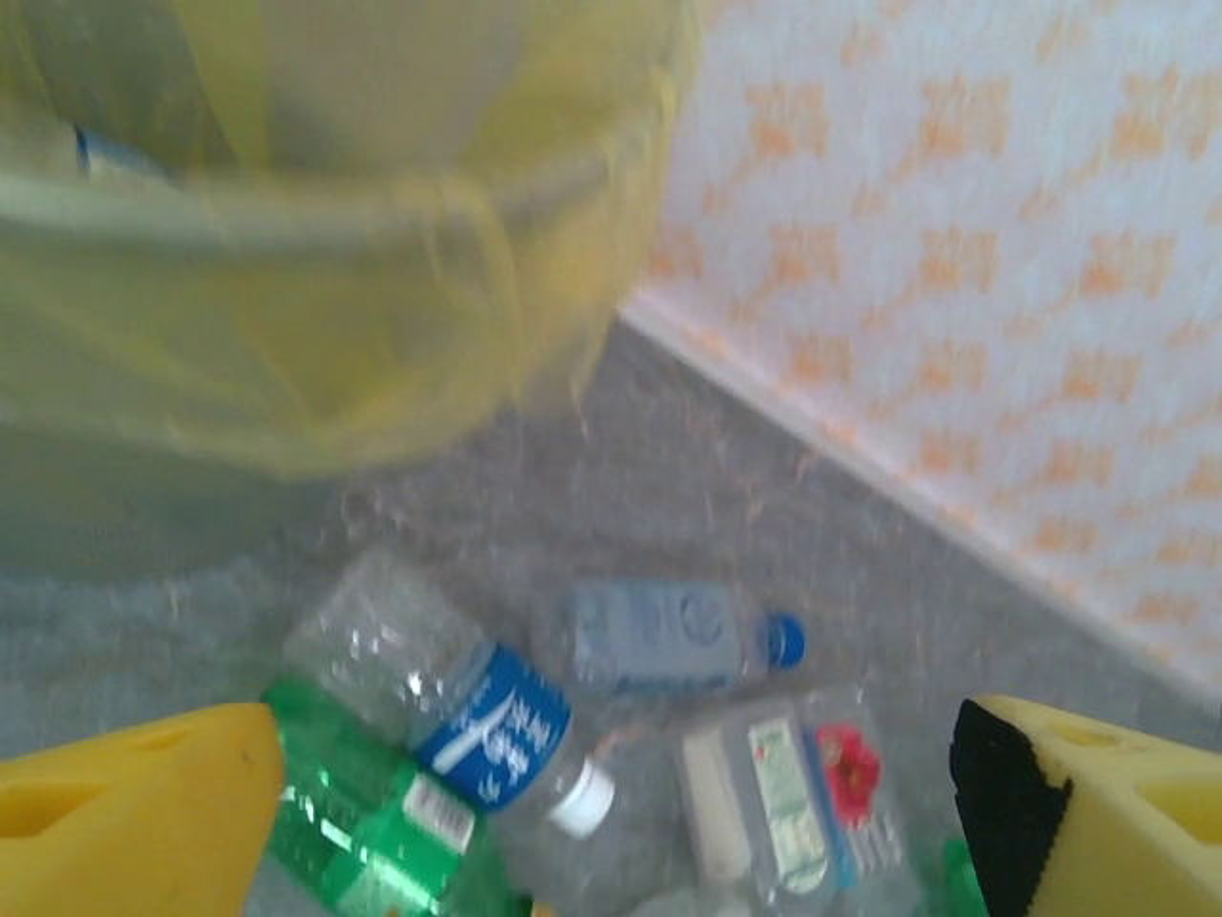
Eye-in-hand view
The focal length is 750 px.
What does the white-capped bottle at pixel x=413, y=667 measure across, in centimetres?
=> 5.9
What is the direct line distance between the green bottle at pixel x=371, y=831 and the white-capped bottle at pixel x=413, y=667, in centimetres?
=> 6.3
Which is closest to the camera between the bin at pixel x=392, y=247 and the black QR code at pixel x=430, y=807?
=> bin
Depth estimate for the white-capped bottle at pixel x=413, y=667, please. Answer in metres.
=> 0.311
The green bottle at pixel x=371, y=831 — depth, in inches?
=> 11.0
